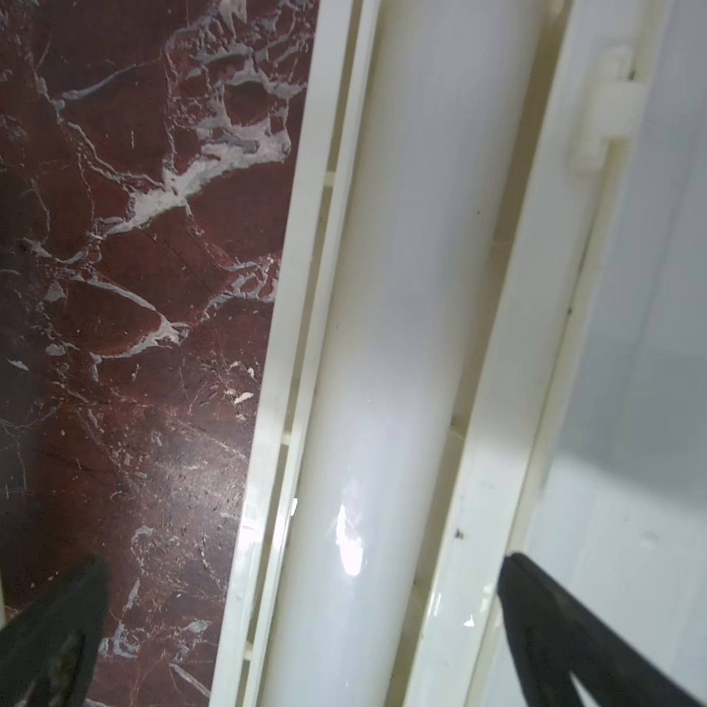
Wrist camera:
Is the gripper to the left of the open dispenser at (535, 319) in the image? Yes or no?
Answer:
yes
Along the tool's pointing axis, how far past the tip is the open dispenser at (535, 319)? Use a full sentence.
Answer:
The approach-axis offset between the TCP and the open dispenser at (535, 319) is 5.3 centimeters.
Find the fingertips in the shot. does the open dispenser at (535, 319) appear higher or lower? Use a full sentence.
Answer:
The open dispenser at (535, 319) is higher in the shot.
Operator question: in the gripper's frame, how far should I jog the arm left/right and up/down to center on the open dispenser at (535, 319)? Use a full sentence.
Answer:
To center the open dispenser at (535, 319) on the tool axis, the gripper moves 7.2 centimeters right and 4.0 centimeters up.
